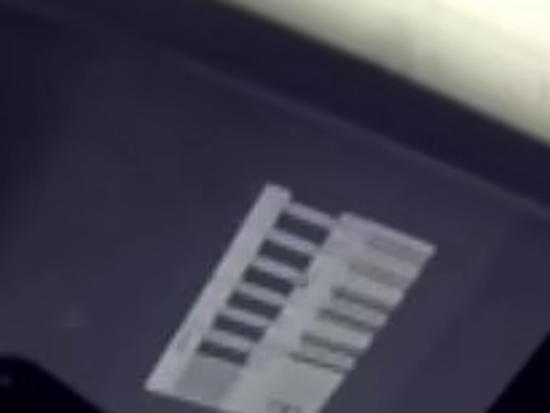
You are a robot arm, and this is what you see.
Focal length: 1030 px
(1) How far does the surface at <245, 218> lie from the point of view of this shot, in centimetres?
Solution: 17.8 centimetres
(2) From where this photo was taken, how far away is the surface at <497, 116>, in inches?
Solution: 7.2 inches
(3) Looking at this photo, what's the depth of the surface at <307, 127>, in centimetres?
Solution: 17.0 centimetres
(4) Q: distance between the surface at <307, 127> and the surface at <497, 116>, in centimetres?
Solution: 3.7 centimetres
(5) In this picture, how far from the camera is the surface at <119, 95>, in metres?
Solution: 0.162 metres
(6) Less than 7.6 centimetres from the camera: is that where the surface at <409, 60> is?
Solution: no
